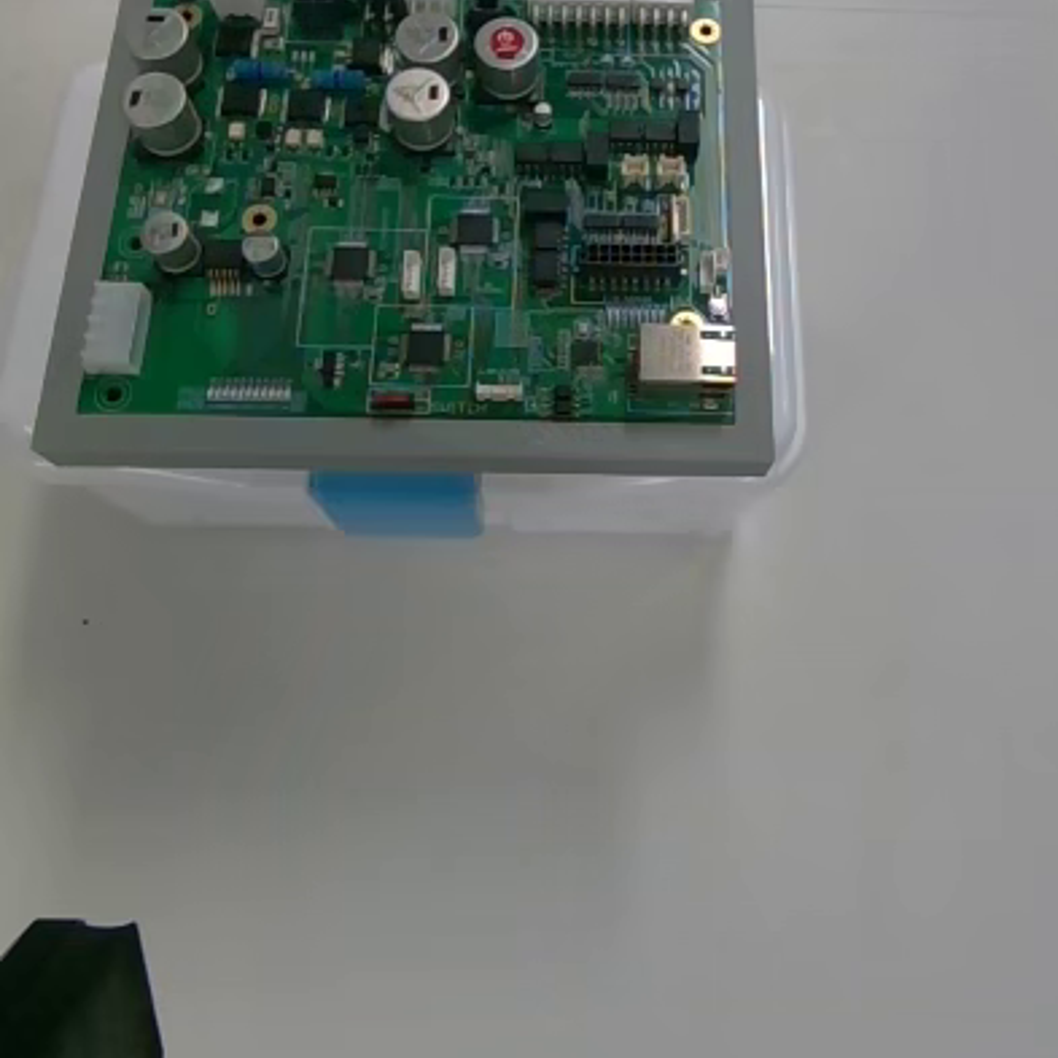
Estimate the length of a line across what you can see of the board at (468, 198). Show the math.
True size: about 17.0 cm
Edge pixels: (118, 192), (729, 204)
Size in the image = sqrt((729 - 118)^2 + (204 - 192)^2) = 611 px
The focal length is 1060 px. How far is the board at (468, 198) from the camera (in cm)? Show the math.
Distance = focal length * true size / size in the image = 1060 * 17.0 / 611 = 29.5 cm
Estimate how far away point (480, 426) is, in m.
0.28
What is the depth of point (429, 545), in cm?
41.1
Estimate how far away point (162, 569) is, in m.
0.40
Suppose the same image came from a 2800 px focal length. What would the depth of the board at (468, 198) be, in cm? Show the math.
Distance = focal length * true size / size in the image = 2800 * 17.0 / 611 = 77.9 cm
